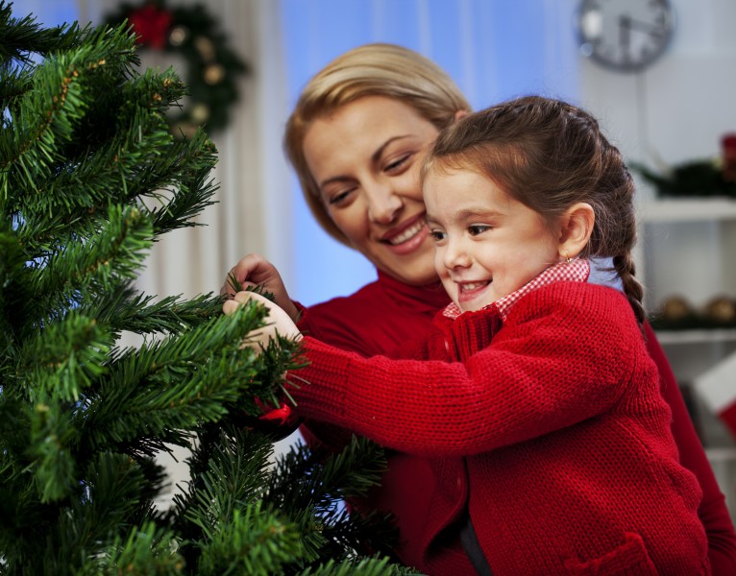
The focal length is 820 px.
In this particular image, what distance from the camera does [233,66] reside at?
146 inches

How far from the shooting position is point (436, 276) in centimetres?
130

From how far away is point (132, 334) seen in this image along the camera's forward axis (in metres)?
3.48

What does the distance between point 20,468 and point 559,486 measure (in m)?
0.48

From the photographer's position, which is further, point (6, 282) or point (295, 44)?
point (295, 44)

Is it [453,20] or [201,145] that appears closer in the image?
[201,145]

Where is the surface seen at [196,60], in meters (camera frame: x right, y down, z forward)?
(-0.76, -1.01, 3.65)

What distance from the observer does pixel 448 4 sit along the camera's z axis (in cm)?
399

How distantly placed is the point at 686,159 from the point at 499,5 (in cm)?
121

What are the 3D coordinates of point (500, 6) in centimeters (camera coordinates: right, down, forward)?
(65, -138, 400)

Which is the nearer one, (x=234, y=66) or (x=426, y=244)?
(x=426, y=244)

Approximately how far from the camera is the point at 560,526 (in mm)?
786

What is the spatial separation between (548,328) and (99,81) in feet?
1.50

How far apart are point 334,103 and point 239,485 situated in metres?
0.79

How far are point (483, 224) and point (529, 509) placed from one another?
319mm

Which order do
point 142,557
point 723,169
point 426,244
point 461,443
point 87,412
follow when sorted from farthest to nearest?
point 723,169 > point 426,244 > point 461,443 > point 87,412 > point 142,557

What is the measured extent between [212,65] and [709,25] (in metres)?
2.47

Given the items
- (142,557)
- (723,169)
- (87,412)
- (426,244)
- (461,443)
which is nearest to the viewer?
(142,557)

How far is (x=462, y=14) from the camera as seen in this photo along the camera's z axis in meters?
3.99

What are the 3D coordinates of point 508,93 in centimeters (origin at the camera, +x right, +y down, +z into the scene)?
(69, -95, 401)

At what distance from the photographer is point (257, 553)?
52cm

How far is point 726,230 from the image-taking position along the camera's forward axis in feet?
13.1

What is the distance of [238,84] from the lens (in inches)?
152
